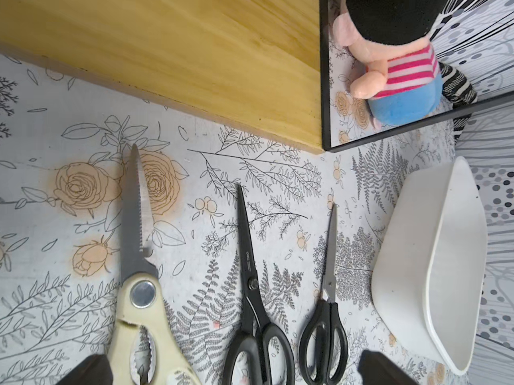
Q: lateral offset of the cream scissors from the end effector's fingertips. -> Left by 0.052 metres
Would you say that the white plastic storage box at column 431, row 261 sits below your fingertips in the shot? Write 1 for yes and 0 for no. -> 0
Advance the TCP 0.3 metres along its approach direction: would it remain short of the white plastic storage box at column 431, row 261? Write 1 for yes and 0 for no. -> 0
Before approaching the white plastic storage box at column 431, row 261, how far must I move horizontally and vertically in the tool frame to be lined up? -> Right by 0.212 metres / down by 0.083 metres
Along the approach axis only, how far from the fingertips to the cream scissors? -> Around 0.057 metres
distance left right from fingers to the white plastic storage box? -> Right by 0.212 metres
